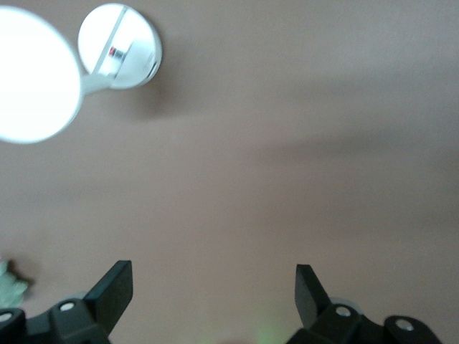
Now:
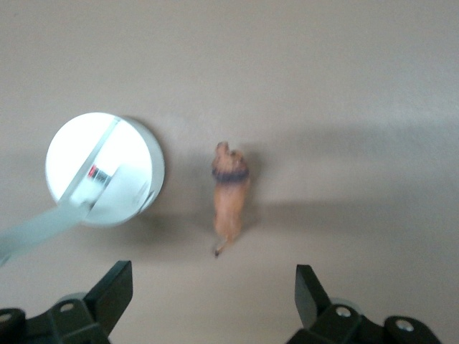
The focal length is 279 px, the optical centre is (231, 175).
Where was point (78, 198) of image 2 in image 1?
[105, 71]
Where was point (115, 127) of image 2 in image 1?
[124, 13]
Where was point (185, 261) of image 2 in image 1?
[182, 114]
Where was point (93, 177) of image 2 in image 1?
[113, 55]
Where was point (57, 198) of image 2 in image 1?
[90, 71]
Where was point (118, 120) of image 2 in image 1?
[126, 7]
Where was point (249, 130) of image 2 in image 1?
[217, 13]
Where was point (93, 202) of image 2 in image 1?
[115, 74]
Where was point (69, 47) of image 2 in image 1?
out of view
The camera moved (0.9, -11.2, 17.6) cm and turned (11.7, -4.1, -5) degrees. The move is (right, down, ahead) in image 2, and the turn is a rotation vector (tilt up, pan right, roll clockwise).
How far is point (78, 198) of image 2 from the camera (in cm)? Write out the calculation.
In image 1: (105, 71)
Lens distortion: small
Corrected for the turn = (105, 71) rotated by (-11.7, 4.1, 5) degrees = (141, 125)
Disparity in y = 125 - 198 = -73 px
Pixels from centre = 125 - 175 = -50 px
Depth = (focal length * move down - pixels from centre * move ahead) / disparity = (279 * (-11.2) - (-50) * 17.6) / (-73) = (-3124.8 - (-880)) / (-73) = -2244.8 / (-73) = 30.8 cm
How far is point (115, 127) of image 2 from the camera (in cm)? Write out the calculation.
In image 1: (124, 13)
Lens distortion: small
Corrected for the turn = (124, 13) rotated by (-11.7, 4.1, 5) degrees = (165, 78)
Disparity in x = 165 - 115 = 50 px
Pixels from centre = 165 - 231 = -66 px
Depth = (focal length * move right - pixels from centre * move ahead) / disparity = (279 * 0.9 - (-66) * 17.6) / 50 = (251.1 - (-1161.6)) / 50 = 1412.7 / 50 = 28.3 cm
